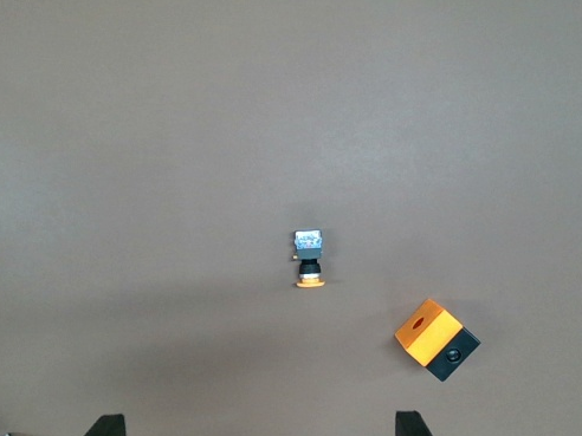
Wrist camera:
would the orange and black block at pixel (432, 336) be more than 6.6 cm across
Yep.
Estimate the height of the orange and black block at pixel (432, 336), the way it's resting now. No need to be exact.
It stands 7 cm high.
